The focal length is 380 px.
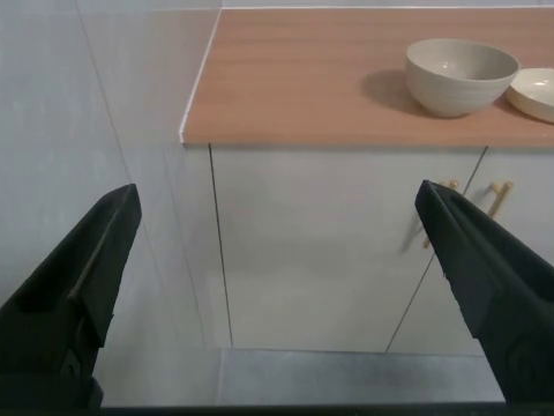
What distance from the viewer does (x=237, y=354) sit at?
40.04 inches

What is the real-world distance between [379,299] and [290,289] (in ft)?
0.611

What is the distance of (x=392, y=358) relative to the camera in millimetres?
1038

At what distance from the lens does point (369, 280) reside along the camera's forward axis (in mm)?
725

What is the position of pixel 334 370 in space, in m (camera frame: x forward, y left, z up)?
(1.010, -0.152, -0.437)

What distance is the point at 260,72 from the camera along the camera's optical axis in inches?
23.98

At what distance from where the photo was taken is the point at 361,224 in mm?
618

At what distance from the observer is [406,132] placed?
1.657 feet

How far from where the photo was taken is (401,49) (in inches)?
28.29

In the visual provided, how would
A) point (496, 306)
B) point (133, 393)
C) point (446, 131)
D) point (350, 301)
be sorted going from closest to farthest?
1. point (496, 306)
2. point (133, 393)
3. point (446, 131)
4. point (350, 301)

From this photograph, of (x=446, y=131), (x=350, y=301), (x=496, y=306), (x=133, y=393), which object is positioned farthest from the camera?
(x=350, y=301)

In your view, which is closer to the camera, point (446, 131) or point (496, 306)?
point (496, 306)

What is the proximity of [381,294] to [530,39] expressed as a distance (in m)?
0.626

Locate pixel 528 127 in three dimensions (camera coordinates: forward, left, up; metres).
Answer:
(0.518, -0.334, 0.107)

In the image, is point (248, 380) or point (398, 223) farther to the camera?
point (248, 380)

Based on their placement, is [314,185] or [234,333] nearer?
[314,185]

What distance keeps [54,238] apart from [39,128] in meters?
0.064

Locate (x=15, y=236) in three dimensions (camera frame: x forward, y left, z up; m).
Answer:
(0.179, 0.132, -0.014)

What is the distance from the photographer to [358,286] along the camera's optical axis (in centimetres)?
74.0

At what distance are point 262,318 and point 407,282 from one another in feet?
1.023

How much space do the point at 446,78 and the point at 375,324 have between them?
553 mm

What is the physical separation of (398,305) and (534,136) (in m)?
0.422

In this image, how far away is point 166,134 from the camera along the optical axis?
0.427 m
